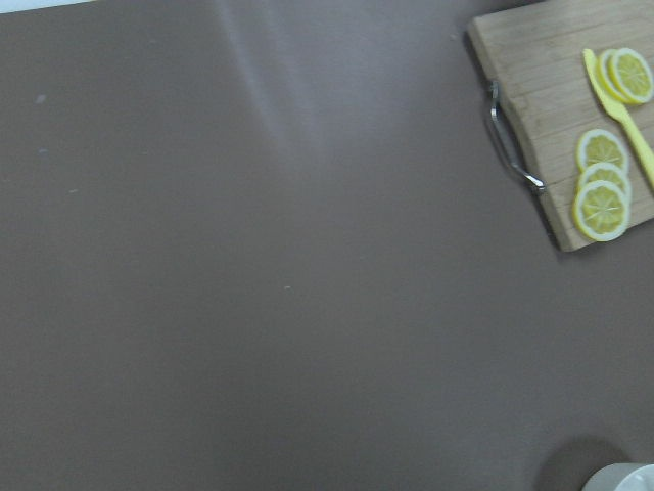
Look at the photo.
**From the camera's point of view, how much farther is the surface at x=622, y=383 than the surface at x=14, y=347? A rough figure will do. Say it as you would aloud.**
Eleven centimetres

**From the camera's point of view, how much farther is the surface at x=293, y=116 than the surface at x=216, y=461? A rough figure will do. Say it as you would aloud.**
Six centimetres

**Judge whether the surface at x=170, y=425 lies more than 80 centimetres away from the camera. Answer yes or no.**
No

**64 centimetres — is the surface at x=92, y=218 closer than that to the camera? Answer yes or no.**
Yes

**distance from camera to the surface at x=287, y=410? A rough figure will do. Say it as you would aloud.**
Thirty-eight centimetres

